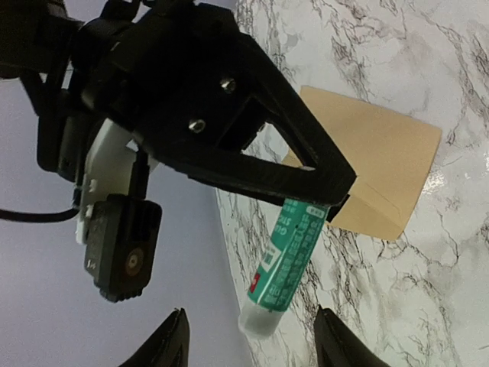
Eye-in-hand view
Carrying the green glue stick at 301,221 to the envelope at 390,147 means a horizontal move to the right in the frame.
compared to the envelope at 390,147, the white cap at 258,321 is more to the left in this shot.
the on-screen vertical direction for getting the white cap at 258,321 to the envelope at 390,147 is up
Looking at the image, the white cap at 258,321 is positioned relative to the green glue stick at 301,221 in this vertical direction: down.
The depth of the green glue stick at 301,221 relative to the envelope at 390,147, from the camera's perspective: closer.
